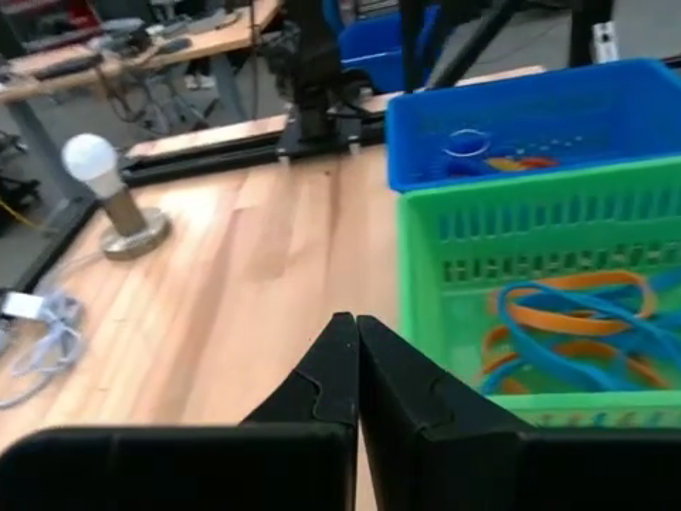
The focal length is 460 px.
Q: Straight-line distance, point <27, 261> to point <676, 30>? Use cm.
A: Roughly 384.6 cm in a straight line.
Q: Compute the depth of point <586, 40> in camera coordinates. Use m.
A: Around 0.580 m.
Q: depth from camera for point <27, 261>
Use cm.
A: Close to 231.8 cm.
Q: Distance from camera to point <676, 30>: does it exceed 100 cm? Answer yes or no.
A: yes
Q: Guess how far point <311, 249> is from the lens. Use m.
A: Maybe 0.520 m.
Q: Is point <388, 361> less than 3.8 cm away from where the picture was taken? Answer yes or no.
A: no
